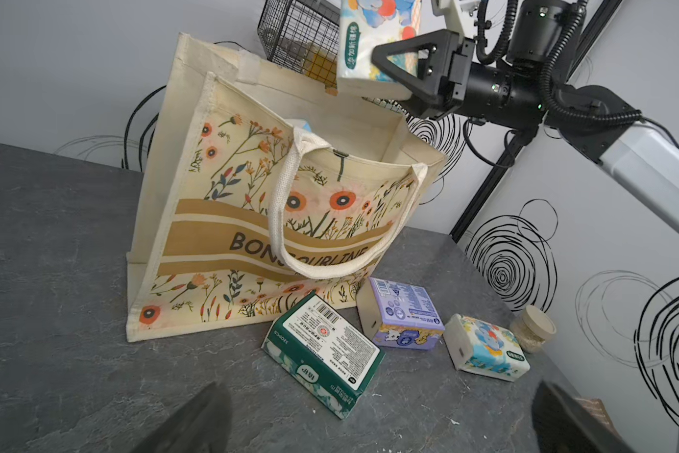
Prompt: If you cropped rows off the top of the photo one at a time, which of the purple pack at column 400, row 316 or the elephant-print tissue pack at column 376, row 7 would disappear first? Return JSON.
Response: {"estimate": "the elephant-print tissue pack"}

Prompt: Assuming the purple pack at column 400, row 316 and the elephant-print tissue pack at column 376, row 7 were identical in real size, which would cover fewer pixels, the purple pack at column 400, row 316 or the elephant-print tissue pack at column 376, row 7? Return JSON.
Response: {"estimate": "the purple pack"}

